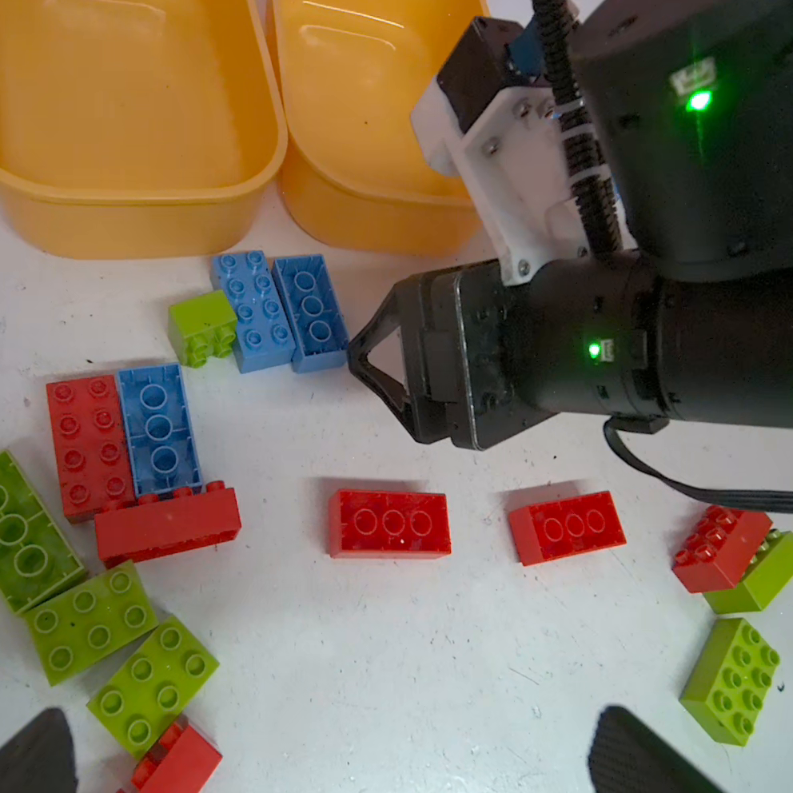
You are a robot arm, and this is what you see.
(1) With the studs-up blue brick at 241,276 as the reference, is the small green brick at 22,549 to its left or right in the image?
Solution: left
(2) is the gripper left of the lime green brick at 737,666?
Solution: yep
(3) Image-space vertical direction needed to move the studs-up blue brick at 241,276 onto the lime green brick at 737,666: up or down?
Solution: down
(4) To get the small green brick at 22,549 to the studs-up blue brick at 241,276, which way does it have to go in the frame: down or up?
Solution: up
